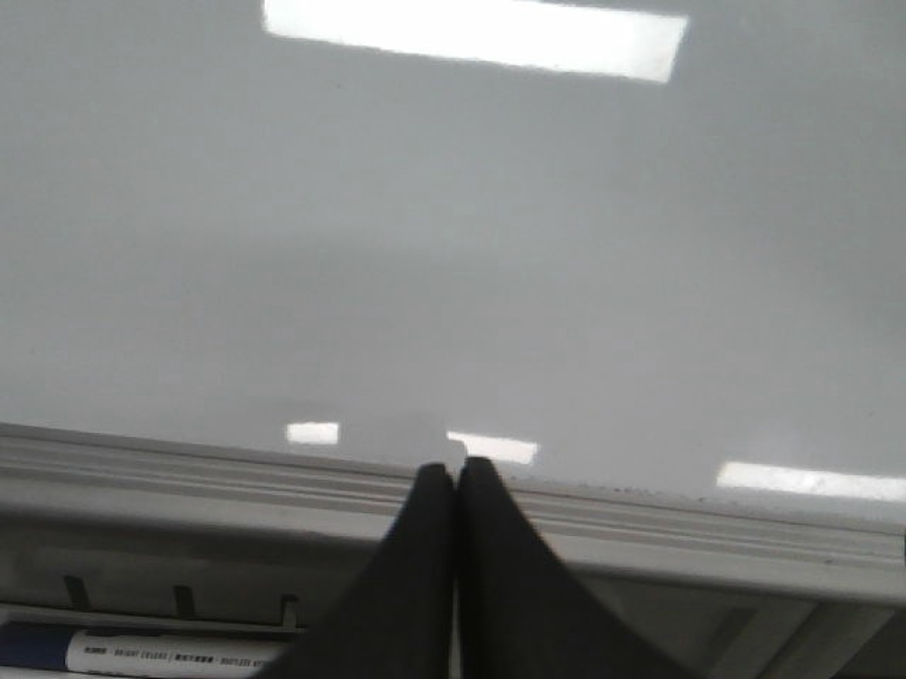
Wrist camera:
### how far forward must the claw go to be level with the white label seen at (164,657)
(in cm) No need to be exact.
Approximately 11 centimetres.

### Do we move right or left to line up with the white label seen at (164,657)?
The white label seen at (164,657)? left.

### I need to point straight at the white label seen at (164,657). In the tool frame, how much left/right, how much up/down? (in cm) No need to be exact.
Move the gripper 11 centimetres to the left and 14 centimetres down.

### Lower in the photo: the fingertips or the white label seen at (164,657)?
The white label seen at (164,657) is lower in the photo.

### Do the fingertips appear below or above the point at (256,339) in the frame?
The fingertips appear below the point at (256,339) in the frame.

